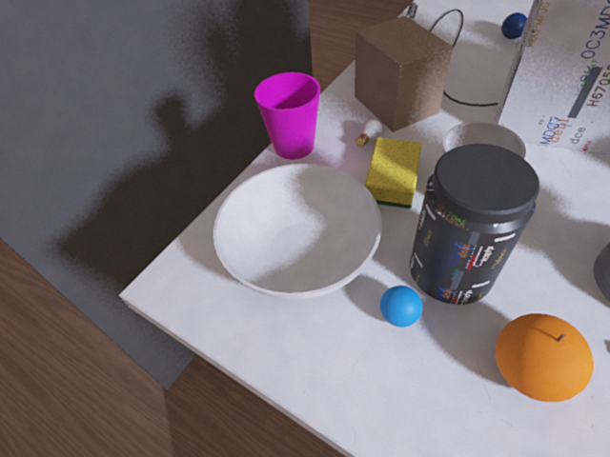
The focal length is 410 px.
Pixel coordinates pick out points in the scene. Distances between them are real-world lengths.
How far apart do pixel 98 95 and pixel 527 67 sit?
25.95 inches

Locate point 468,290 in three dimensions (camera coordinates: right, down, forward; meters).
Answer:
(0.148, 0.056, 0.373)

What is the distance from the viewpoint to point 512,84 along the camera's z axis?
478mm

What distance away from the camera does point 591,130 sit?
492mm

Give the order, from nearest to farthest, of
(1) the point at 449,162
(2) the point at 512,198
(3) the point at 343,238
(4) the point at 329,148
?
(2) the point at 512,198 < (1) the point at 449,162 < (3) the point at 343,238 < (4) the point at 329,148

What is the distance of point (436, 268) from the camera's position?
1.197ft

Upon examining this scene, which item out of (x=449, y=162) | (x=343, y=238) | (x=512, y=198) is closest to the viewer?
(x=512, y=198)

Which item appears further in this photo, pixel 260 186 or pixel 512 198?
pixel 260 186

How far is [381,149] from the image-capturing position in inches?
19.73

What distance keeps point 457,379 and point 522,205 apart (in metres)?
0.162

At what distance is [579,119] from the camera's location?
19.12 inches

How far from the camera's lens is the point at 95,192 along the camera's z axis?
78.6cm

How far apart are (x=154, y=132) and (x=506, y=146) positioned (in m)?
0.675

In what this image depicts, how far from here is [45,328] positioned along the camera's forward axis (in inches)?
57.55

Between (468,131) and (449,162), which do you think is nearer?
(449,162)

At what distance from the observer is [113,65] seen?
0.715 metres

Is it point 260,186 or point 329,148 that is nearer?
point 260,186

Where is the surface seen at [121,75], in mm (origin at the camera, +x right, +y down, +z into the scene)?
(-328, -273, 735)

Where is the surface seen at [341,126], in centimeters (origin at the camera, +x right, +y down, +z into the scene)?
(5.2, -14.5, 58.1)

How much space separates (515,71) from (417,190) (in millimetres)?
174

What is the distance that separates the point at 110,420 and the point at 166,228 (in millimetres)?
689

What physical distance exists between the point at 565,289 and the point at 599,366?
0.075 metres

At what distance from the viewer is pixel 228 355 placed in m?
0.385
